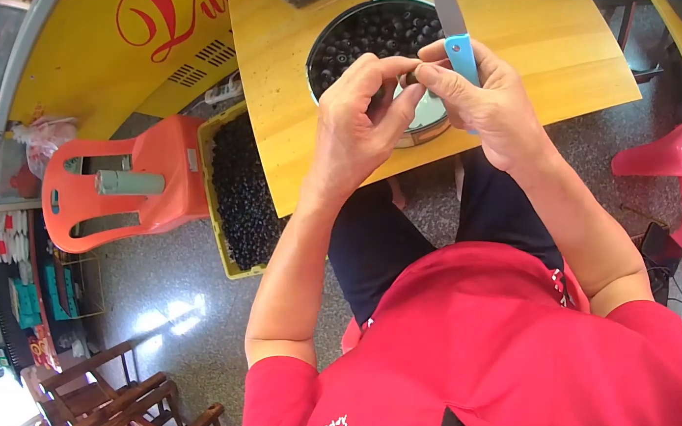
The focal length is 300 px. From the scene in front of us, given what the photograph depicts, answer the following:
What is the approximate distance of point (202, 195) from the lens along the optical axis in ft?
2.71

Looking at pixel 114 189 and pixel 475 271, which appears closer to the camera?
pixel 475 271

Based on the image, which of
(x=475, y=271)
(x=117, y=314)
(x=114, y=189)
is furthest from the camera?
(x=117, y=314)

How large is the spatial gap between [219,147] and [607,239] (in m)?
0.94

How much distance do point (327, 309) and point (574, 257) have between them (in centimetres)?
85.6

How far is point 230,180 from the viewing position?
84.9 cm

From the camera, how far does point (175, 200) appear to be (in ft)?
2.61

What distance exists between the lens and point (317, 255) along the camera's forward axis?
31.1cm

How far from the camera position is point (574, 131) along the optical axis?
72.2cm

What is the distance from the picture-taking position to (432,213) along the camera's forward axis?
888 mm

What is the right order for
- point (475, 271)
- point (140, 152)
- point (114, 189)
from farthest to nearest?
1. point (140, 152)
2. point (114, 189)
3. point (475, 271)

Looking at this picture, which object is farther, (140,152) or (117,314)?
(117,314)

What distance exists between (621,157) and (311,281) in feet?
3.23

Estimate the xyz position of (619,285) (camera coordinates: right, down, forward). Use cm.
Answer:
(28.2, 7.3, 20.4)

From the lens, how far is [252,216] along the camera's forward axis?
0.83m

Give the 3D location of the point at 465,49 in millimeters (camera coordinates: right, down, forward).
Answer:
(94, -133, 202)

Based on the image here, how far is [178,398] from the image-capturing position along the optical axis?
132.7 centimetres

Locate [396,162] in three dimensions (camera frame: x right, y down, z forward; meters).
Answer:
(0.071, -0.065, 0.380)

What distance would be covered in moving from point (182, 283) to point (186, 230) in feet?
0.81

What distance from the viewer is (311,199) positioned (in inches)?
10.93

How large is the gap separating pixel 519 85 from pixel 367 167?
0.478ft

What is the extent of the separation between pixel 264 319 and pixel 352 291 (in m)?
0.21
